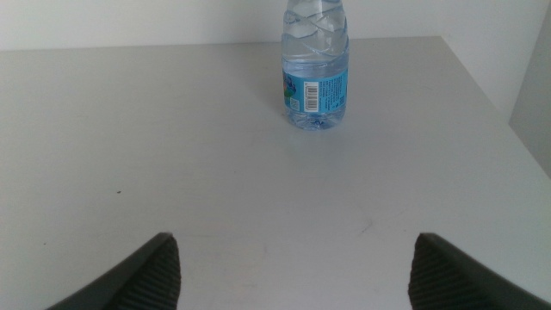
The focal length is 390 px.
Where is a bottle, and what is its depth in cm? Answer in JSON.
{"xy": [314, 64], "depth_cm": 36.7}
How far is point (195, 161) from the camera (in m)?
0.380
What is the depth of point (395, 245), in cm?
28.4
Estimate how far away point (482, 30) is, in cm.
59.7
